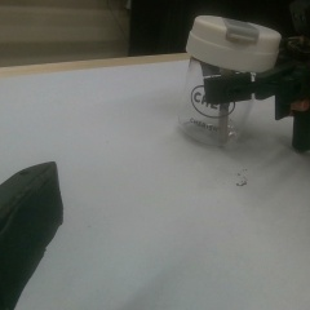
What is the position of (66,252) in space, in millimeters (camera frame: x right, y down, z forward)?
(-52, 57, 165)

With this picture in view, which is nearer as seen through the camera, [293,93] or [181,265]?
[181,265]

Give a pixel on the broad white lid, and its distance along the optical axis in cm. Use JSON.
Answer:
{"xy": [234, 43], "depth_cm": 22.3}

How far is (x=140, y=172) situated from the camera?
241mm

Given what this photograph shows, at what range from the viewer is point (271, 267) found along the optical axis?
6.97 inches

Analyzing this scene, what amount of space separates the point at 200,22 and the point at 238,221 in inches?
6.54

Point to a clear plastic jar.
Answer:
(212, 109)

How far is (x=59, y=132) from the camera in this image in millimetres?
277

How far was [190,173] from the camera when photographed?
9.88 inches

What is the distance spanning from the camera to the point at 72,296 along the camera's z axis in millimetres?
144

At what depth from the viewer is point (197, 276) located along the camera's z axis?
16.4 cm

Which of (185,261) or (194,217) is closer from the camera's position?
(185,261)

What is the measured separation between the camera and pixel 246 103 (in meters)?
0.264

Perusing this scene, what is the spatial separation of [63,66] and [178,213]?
1.309ft

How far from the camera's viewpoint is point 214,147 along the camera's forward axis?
11.67 inches

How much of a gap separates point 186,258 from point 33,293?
88 mm

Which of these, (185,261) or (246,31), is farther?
(246,31)

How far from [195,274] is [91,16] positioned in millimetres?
1716

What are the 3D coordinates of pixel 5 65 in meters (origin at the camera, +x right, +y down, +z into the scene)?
(-0.755, -0.455, 1.426)
